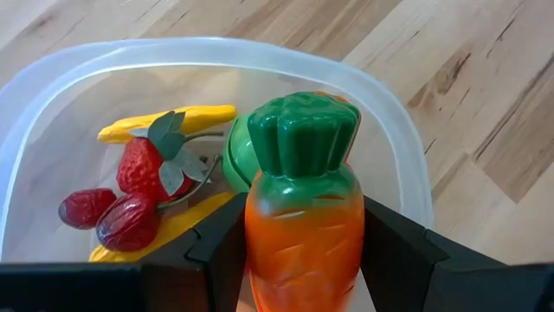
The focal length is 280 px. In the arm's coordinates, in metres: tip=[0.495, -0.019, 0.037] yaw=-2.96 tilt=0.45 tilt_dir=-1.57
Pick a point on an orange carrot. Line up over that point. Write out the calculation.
Orange carrot: at (302, 220)
Spot straight below the gripper: (305, 207)
Error right in the picture ≈ -0.006 m
Error up in the picture ≈ -0.001 m
Picture right, in the arm's axes = (cos(yaw), sin(yaw)) = (cos(-2.96), sin(-2.96)) = (-0.984, -0.181)
Picture up, in the arm's axes = (-sin(yaw), cos(yaw)) = (0.181, -0.984)
Move = error right * picture right + error up * picture up = -0.006 * (-0.984, -0.181) + (-0.001) * (0.181, -0.984) = (0.006, 0.002) m
Target = tip + move = (0.495, -0.019) + (0.006, 0.002) = (0.501, -0.017) m
Distance to move = sqrt(0.006^2 + 0.002^2) = 0.006 m
Lined up before the move (within 0.02 m)? 0.006 < 0.02, so yes
